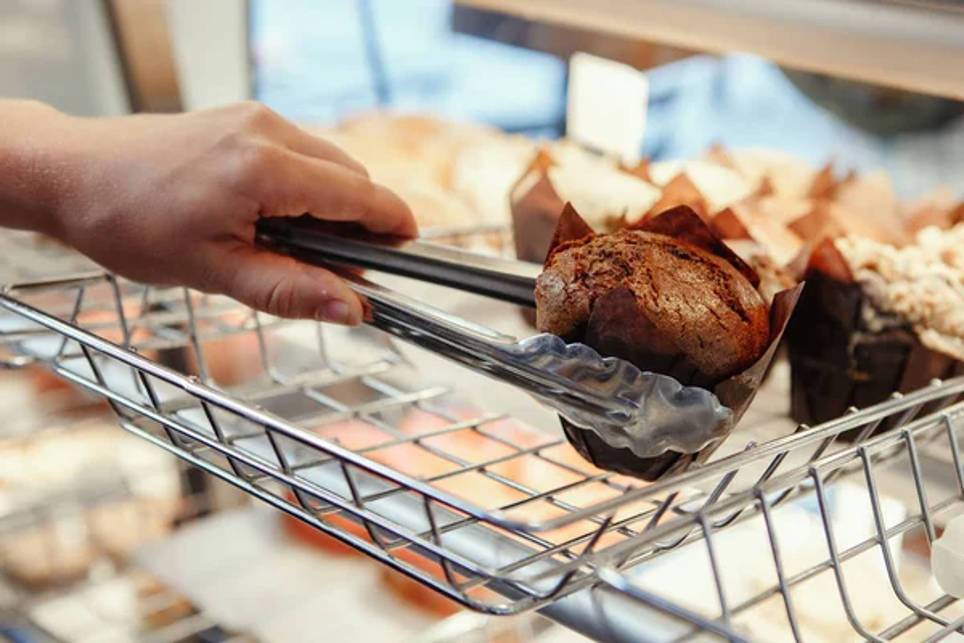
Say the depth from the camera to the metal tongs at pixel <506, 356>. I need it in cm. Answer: About 52.0 centimetres.
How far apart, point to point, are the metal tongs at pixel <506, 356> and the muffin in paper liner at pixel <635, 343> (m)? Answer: About 0.048 metres.
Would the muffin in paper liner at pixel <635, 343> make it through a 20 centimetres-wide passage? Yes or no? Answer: Yes.
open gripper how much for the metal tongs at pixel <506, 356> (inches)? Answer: About 1.7 inches.
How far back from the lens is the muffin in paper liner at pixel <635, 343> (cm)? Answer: About 53.2 centimetres.
